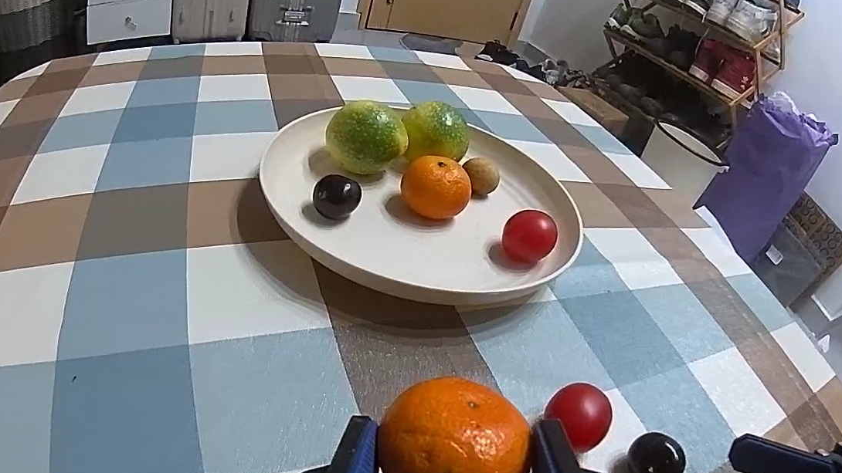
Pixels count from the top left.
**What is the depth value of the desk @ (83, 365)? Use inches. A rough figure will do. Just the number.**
7

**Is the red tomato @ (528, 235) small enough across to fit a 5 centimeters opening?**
yes

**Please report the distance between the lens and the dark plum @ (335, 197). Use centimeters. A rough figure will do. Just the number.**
28

